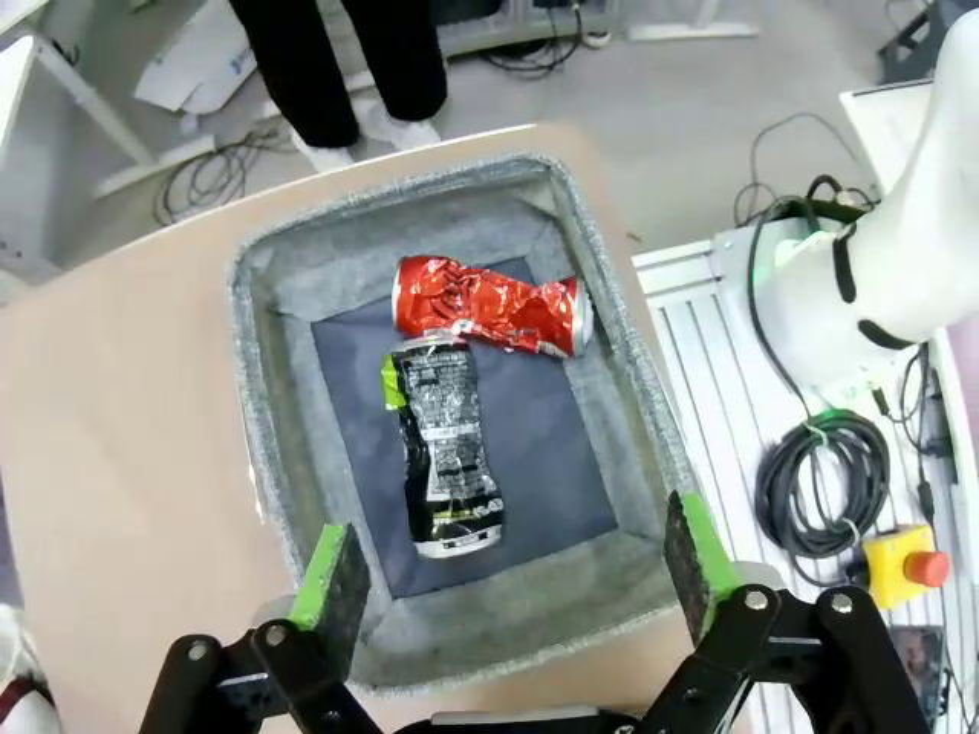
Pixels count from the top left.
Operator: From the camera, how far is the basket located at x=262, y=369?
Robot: 31.9 centimeters
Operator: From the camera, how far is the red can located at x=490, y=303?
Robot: 35.3 centimeters
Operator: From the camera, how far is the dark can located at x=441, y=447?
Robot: 33.2 centimeters
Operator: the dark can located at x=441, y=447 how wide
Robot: 4.8 centimeters
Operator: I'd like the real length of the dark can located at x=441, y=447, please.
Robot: 13.4 centimeters
